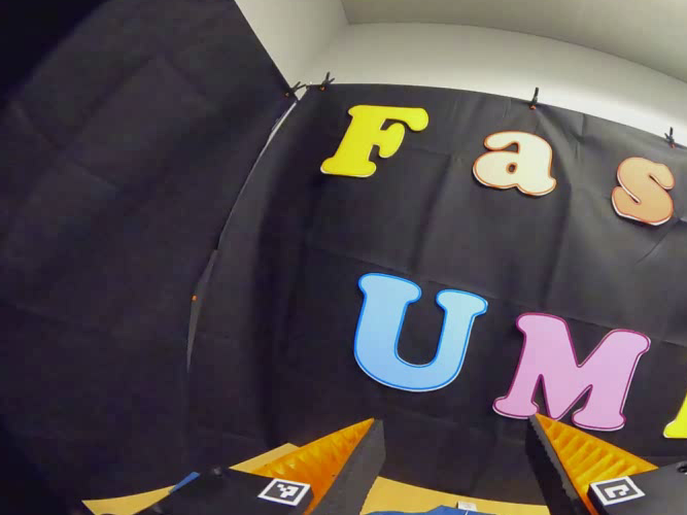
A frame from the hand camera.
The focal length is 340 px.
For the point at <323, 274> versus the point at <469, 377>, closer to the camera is the point at <469, 377>.
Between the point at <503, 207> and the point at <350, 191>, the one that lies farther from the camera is the point at <350, 191>.
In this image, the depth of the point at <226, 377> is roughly 0.929 metres.
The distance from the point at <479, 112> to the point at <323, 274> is 0.748 metres.
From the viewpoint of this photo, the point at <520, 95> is 0.904 metres away.
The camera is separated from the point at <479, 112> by 0.907 metres.
